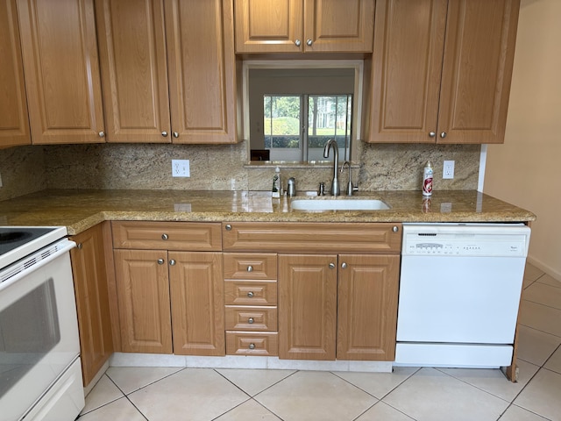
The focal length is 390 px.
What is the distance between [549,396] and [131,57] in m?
2.87

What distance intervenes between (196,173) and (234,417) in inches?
58.9

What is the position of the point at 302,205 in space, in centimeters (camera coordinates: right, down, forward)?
(14, -3, 246)

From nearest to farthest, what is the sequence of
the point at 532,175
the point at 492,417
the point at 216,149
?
the point at 492,417
the point at 216,149
the point at 532,175

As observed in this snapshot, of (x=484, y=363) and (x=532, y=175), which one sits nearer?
(x=484, y=363)

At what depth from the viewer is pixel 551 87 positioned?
11.2ft

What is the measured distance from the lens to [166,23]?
7.06ft

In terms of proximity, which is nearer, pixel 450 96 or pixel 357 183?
pixel 450 96

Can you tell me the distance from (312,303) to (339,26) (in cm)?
149

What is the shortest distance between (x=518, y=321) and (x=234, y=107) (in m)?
1.93

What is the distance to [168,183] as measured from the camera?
266 centimetres

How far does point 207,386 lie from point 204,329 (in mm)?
299

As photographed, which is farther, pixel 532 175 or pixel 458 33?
pixel 532 175

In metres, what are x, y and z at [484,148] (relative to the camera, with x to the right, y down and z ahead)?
(1.32, -0.40, 2.53)

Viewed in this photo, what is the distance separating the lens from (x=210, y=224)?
79.4 inches

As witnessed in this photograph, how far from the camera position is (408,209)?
2066 millimetres

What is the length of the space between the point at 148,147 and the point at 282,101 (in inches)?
138

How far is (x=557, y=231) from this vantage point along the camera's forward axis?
11.2 feet

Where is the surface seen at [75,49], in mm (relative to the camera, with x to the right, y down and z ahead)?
(-1118, -878, 2139)

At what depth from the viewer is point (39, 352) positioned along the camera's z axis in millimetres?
1544

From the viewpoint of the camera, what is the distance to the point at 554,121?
11.1 feet

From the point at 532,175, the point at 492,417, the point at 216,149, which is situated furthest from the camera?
the point at 532,175

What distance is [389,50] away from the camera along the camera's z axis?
2139 millimetres
